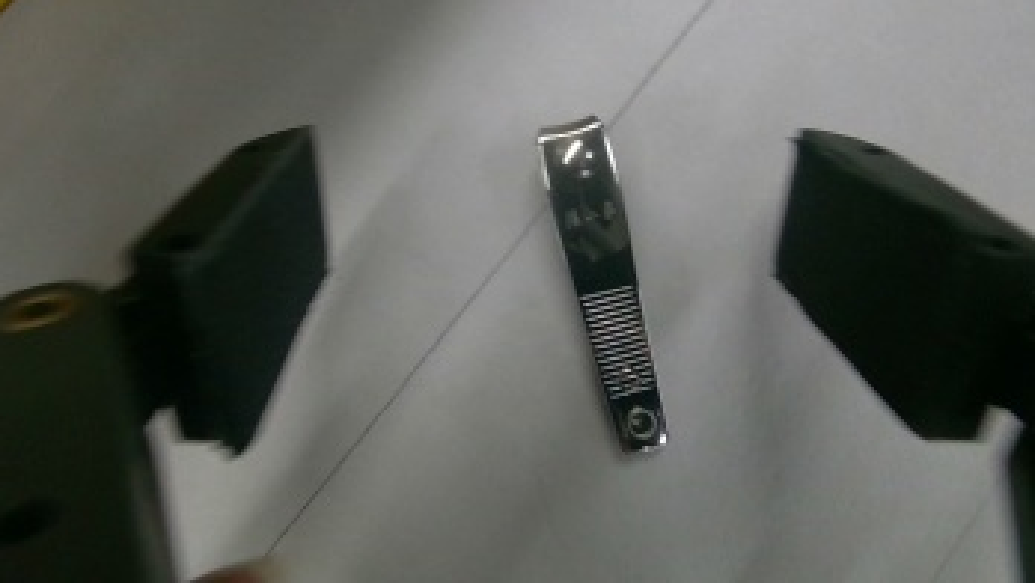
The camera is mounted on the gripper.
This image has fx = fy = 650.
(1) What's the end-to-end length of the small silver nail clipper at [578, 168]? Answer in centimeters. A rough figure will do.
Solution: Roughly 6 cm at its longest.
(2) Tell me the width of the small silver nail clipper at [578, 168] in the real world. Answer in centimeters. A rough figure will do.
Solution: Approximately 1 cm.
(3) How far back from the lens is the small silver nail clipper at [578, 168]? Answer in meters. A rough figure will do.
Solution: That's 0.11 m.
